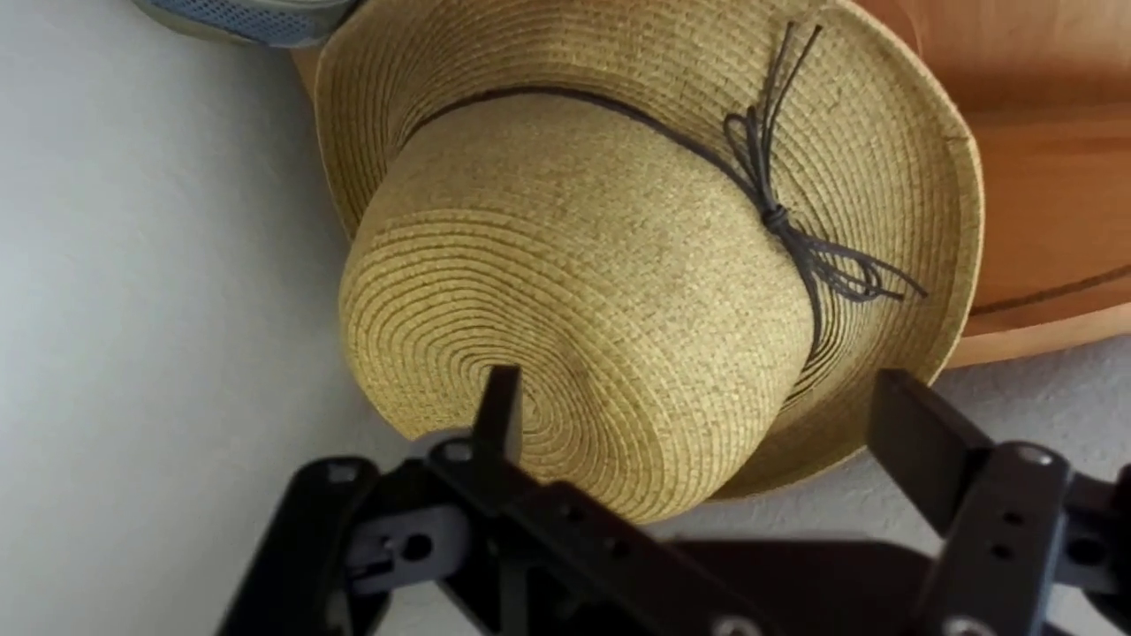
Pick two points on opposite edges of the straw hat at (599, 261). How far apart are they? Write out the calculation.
Real size ≈ 24.3 cm
Edge pixels: (348, 261), (978, 261)
Apparent size = 978 - 348 = 630 px
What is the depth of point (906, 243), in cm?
27.8
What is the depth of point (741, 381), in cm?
21.4
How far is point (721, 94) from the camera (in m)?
0.246
